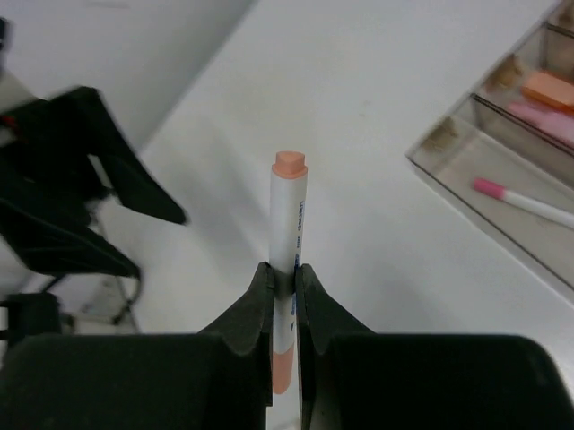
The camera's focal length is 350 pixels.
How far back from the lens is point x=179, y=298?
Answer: Approximately 0.527 m
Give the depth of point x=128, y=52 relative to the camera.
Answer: Approximately 0.649 m
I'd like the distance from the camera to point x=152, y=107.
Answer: Approximately 0.737 m
